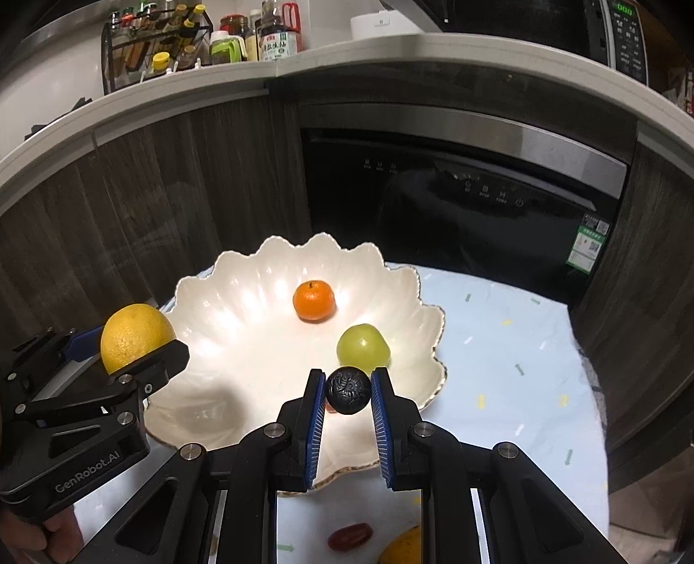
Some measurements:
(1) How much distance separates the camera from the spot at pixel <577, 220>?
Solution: about 27.9 centimeters
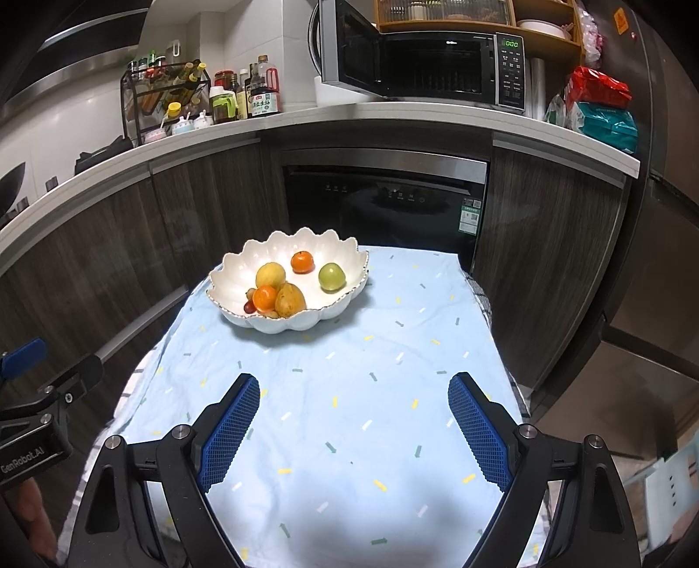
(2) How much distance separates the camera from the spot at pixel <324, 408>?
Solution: about 30.3 centimeters
